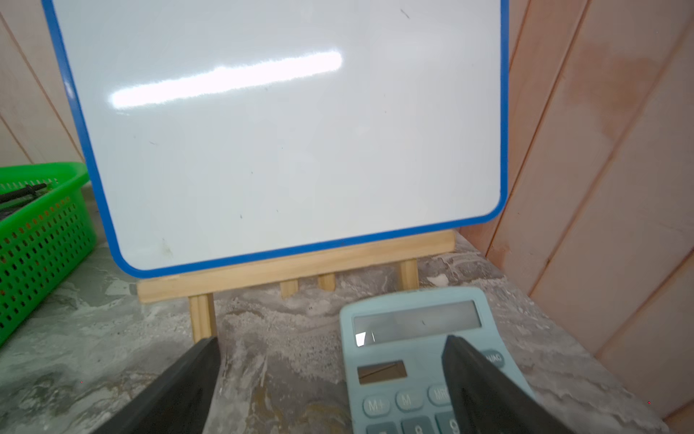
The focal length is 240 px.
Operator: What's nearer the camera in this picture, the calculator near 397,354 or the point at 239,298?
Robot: The calculator near 397,354, by the look of it.
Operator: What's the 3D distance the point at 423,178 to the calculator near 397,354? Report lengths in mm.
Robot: roughly 123 millimetres
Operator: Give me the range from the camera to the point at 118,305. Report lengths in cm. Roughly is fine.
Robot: Estimated at 26 centimetres.
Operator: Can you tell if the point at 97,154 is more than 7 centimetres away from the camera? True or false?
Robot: true
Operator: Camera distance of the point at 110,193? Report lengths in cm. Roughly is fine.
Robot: I'd estimate 17 centimetres.
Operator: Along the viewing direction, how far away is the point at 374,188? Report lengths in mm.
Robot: Close to 183 millimetres.
